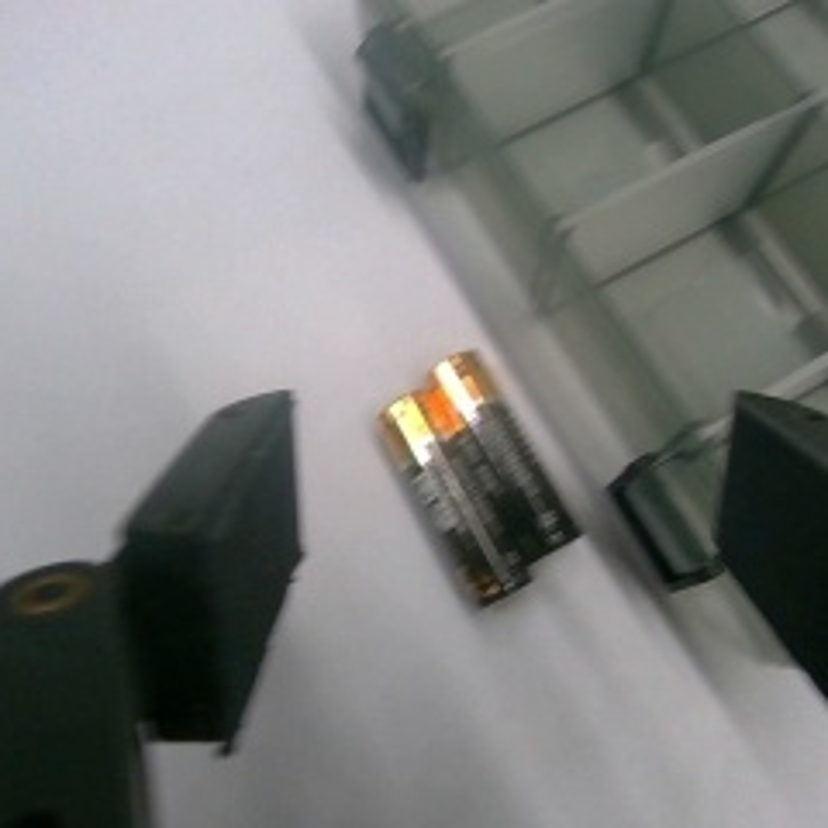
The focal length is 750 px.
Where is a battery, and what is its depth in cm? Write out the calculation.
Position in the image: (460, 508)
Edges: (394, 400), (506, 594)
Size in pixels = √((506 - 394)² + (594 - 400)²) = 224 px
True size ≈ 4.9 cm
Depth = focal length · true size / size in pixels = 750 · 4.9 / 224 = 16.4 cm
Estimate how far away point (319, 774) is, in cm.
15.8
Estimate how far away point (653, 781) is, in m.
0.16
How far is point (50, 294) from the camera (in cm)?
19.1
